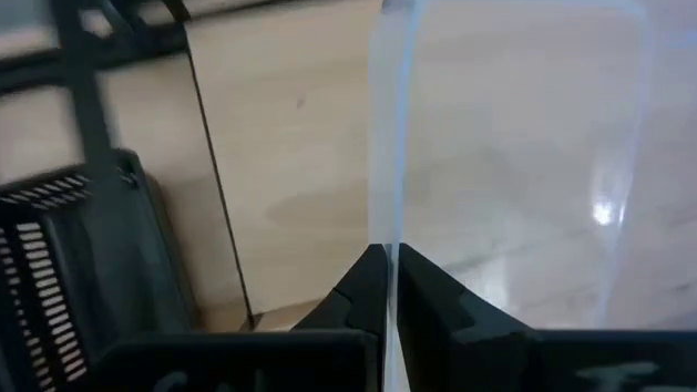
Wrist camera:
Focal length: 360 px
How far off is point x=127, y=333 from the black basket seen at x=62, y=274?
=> 6.5 cm
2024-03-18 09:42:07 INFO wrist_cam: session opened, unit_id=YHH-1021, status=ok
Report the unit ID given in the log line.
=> The unit ID is YHH-1021.
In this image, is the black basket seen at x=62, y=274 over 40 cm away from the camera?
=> no
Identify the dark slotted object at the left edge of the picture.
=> It is a black basket with slotted sides.
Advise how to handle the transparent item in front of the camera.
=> Grip its edge gently.
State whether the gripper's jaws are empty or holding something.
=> The jaws are holding the edge of a see-through item.
